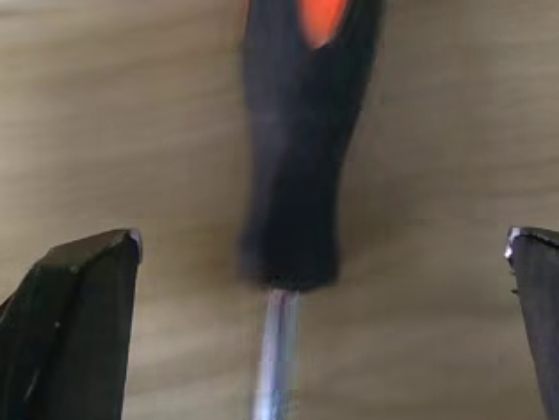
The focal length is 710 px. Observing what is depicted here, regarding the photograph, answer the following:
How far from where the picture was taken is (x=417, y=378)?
0.136 m

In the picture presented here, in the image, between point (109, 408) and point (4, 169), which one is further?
point (4, 169)

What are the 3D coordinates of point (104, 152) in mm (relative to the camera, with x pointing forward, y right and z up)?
(137, -34, 11)

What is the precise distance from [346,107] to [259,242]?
2.9 cm

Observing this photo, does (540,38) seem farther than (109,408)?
Yes

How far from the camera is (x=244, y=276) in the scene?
0.136 meters

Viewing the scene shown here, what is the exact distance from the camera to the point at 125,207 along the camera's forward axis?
0.137 meters

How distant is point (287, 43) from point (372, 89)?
0.025 m

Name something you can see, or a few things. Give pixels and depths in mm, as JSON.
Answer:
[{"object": "handle", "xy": [308, 47], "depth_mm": 121}]

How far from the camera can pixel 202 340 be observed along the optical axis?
5.35 inches

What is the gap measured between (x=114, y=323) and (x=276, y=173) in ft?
0.144

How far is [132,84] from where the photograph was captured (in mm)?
137

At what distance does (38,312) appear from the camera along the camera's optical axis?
0.074 meters

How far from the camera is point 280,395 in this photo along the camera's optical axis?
0.135m

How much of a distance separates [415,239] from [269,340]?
0.034m

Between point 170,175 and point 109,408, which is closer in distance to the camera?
point 109,408

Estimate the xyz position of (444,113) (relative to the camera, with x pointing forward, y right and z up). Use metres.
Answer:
(0.138, 0.032, 0.019)

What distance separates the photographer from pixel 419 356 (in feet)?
0.447
